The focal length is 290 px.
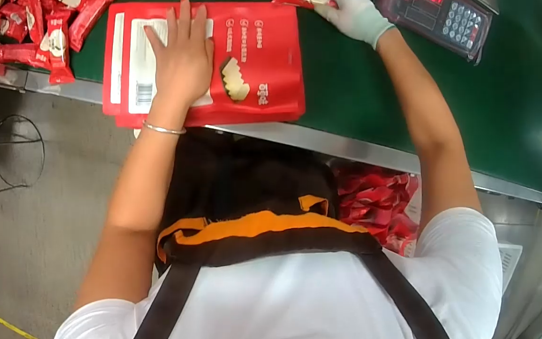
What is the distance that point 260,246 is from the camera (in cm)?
28.3

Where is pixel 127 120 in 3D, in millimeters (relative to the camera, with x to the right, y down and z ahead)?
(-235, -79, 432)

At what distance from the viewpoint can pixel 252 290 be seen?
9.41 inches

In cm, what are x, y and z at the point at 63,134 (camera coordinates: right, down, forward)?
(-87.6, -12.9, 100.9)

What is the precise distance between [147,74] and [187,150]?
0.617 ft

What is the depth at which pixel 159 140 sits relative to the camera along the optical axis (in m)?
0.369

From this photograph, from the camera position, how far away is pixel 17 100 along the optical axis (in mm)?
945

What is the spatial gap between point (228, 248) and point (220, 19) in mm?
356

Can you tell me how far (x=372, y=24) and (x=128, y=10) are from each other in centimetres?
41.1

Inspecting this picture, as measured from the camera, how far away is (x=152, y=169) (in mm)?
361

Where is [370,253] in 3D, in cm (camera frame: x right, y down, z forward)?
(9.9, 8.1, 26.4)

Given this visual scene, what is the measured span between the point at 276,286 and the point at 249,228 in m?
0.083

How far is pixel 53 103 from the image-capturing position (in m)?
0.973

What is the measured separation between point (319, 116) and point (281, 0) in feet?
0.712

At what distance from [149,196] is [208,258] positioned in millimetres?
147

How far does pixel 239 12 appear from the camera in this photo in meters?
0.430

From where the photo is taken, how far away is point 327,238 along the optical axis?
287mm

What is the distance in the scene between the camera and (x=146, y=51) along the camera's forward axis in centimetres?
41.5
